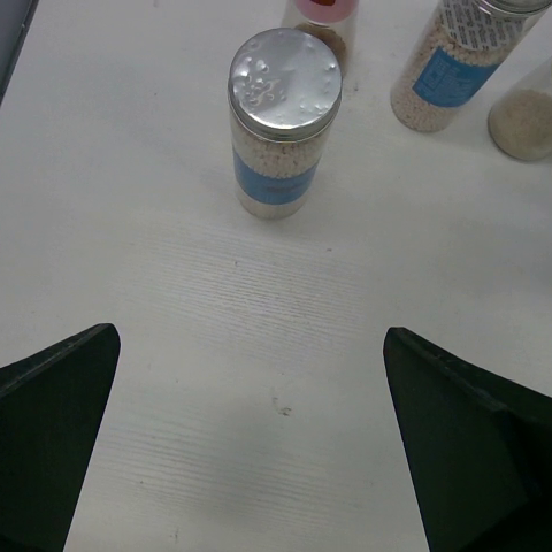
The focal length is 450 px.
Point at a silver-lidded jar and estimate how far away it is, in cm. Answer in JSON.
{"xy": [284, 74], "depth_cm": 21.8}
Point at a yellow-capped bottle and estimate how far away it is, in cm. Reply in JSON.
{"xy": [531, 121], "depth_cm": 33.6}
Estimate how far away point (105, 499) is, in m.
0.322
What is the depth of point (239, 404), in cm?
33.5
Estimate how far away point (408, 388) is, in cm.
12.5
